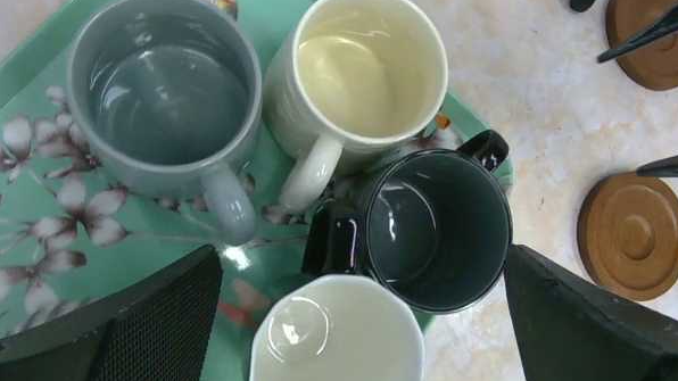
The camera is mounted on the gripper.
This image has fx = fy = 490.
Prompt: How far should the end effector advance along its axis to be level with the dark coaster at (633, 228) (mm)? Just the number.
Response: 165

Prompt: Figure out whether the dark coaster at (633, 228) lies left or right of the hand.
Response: right

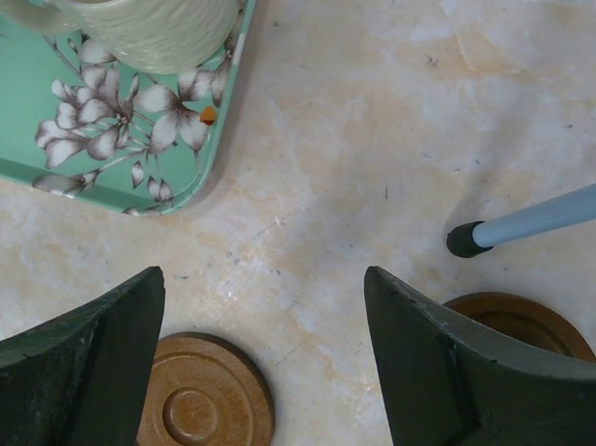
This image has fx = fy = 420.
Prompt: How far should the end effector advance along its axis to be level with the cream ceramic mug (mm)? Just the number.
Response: 129

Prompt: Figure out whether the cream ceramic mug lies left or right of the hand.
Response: left

